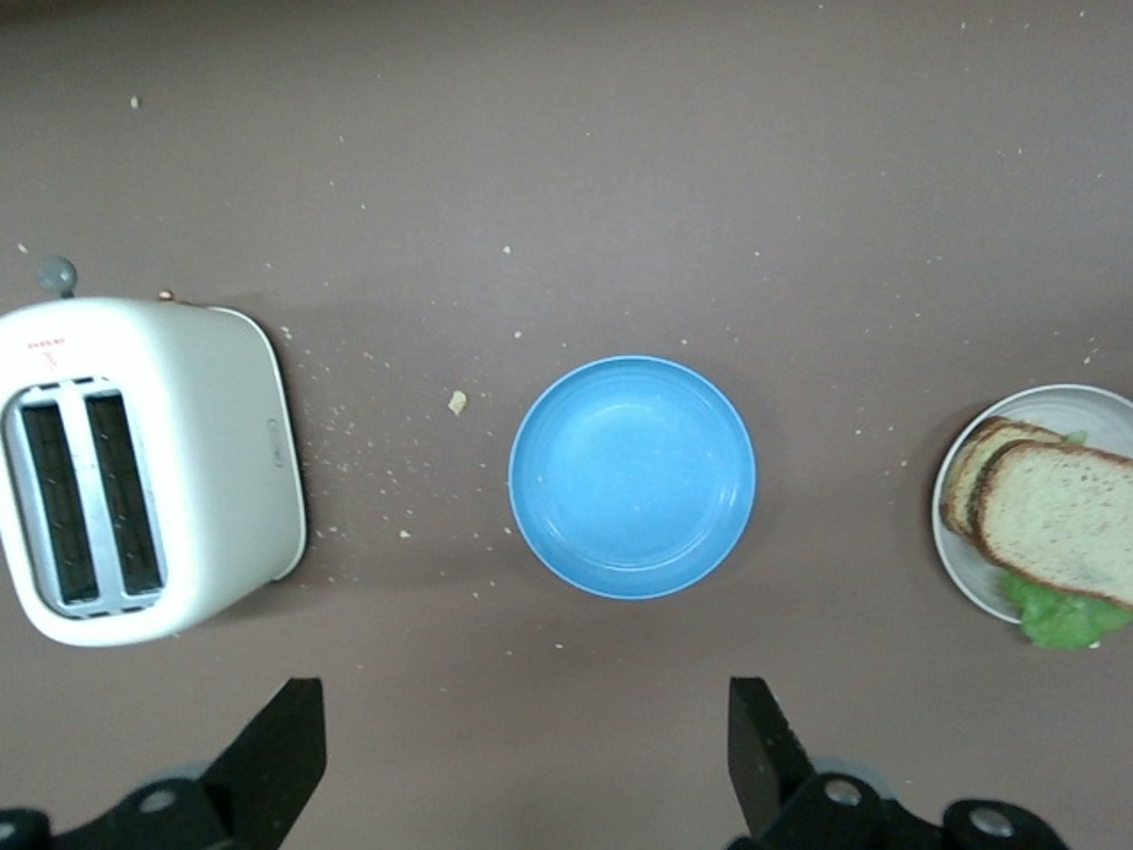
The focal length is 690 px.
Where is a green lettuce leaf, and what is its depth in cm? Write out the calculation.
Position in the image: (1059, 620)
Endpoints: (1053, 646), (1069, 593)
Size in pixels = √((1069 − 1053)² + (646 − 593)²) = 55 px
True size ≈ 4.5 cm
Depth = focal length × true size / size in pixels = 690 × 4.5 / 55 = 56.5 cm
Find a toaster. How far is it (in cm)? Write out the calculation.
Position in the image: (151, 491)
Endpoints: (153, 301), (153, 638)
Size in pixels = 638 − 301 = 337 px
True size ≈ 21.5 cm
Depth = focal length × true size / size in pixels = 690 × 21.5 / 337 = 44.0 cm
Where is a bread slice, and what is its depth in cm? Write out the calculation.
Position in the image: (1052, 514)
Endpoints: (1046, 585), (1079, 447)
Size in pixels = √((1079 − 1046)² + (585 − 447)²) = 142 px
True size ≈ 10.9 cm
Depth = focal length × true size / size in pixels = 690 × 10.9 / 142 = 53.0 cm
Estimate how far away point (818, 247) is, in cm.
55.6
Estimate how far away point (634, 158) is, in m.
0.554
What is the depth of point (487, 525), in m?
0.586
